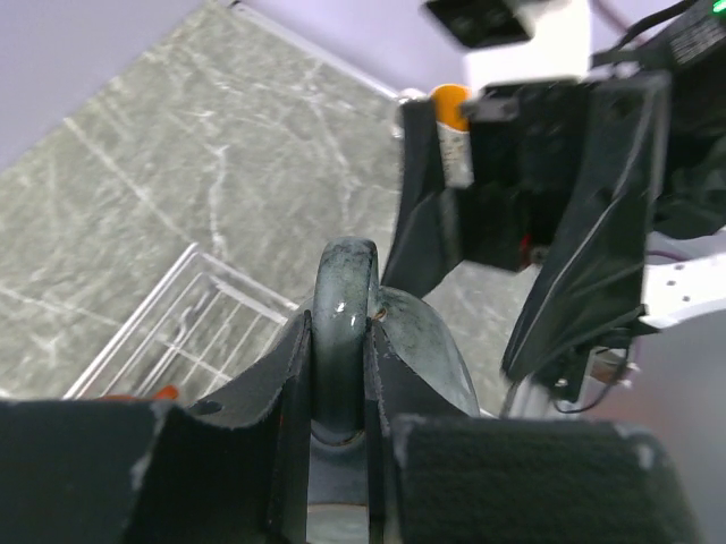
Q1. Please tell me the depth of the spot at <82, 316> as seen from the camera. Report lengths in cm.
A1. about 50.8 centimetres

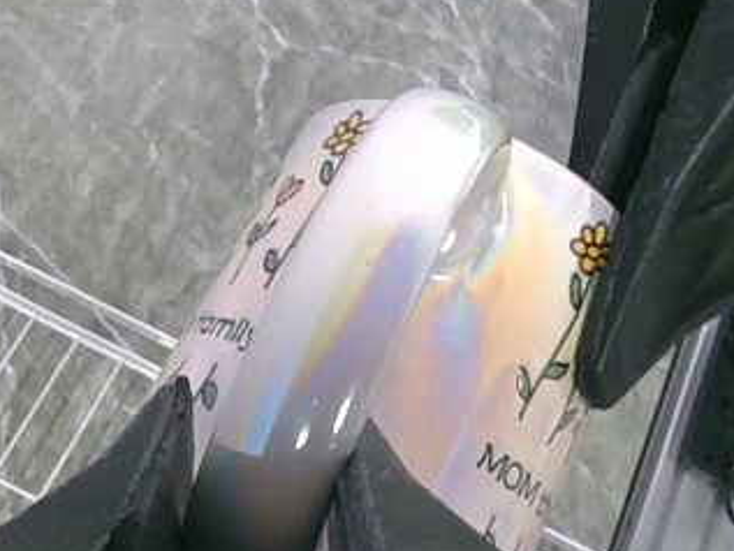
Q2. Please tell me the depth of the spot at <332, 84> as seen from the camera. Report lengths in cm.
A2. about 61.1 centimetres

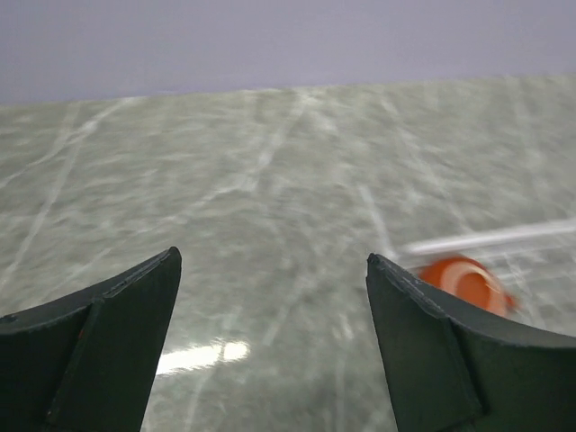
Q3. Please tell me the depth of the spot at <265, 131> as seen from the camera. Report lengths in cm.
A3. about 46.8 centimetres

